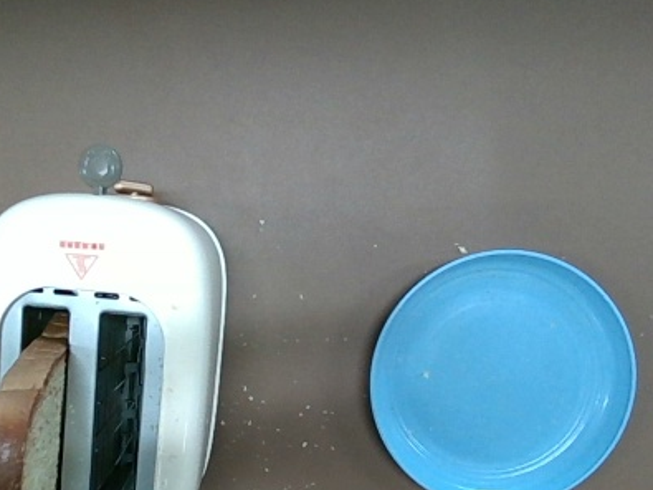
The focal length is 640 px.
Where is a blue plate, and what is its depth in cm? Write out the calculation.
Pixel: (503, 379)
Edges: (371, 379), (635, 379)
Span in pixels = 635 − 371 = 264 px
True span ≈ 19.8 cm
Distance = focal length × true span ÷ span in pixels = 640 × 19.8 ÷ 264 = 48.0 cm
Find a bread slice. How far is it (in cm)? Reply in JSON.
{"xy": [19, 459], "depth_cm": 27.1}
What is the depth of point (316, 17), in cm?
47.5
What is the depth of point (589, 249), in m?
0.490
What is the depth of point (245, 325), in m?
0.498
